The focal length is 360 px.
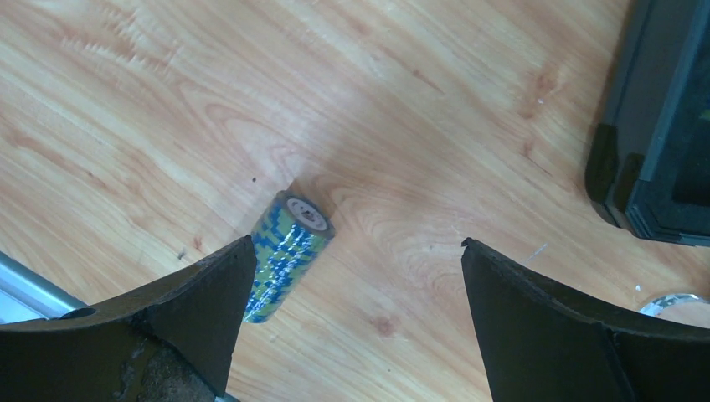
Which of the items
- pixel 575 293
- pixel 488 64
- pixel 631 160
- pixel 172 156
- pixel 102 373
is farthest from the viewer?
pixel 172 156

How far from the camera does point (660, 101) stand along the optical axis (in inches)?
5.98

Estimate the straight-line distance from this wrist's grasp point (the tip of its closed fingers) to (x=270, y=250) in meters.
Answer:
0.059

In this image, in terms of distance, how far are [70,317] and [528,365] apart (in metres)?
0.104

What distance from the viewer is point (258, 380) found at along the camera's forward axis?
25.5 centimetres

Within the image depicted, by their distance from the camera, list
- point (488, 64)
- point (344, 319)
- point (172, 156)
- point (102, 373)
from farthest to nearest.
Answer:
point (344, 319) → point (172, 156) → point (488, 64) → point (102, 373)

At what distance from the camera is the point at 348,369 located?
0.250 m

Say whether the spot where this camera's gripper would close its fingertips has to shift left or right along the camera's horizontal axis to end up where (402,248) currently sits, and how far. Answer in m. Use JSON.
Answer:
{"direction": "right", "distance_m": 0.027}

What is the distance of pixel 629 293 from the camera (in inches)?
8.89

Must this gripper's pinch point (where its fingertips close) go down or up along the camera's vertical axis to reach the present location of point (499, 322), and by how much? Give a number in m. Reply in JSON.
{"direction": "down", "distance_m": 0.018}

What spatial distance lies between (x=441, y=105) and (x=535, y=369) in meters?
0.148

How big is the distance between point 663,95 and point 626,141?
0.080 ft

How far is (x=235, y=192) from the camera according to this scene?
0.720ft

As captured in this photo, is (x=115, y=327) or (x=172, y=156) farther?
(x=172, y=156)

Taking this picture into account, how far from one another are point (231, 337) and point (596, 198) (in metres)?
0.182

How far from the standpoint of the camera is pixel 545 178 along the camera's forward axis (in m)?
0.209

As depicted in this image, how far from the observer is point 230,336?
12.2 cm

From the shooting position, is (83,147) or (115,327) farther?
(83,147)

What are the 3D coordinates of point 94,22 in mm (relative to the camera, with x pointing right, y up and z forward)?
(-147, 100, 197)

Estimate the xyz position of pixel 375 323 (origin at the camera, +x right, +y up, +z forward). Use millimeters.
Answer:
(9, -79, 239)

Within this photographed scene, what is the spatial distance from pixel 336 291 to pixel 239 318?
4.30 inches

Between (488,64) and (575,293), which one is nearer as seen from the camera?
(575,293)

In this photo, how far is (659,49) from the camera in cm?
15.7

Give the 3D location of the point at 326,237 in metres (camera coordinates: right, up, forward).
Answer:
(-0.018, -0.017, 0.193)

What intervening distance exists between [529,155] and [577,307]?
0.143 metres

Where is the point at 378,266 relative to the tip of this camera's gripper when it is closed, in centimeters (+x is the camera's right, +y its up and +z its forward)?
(1.2, -2.2, 7.9)

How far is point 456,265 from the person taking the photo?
226 millimetres
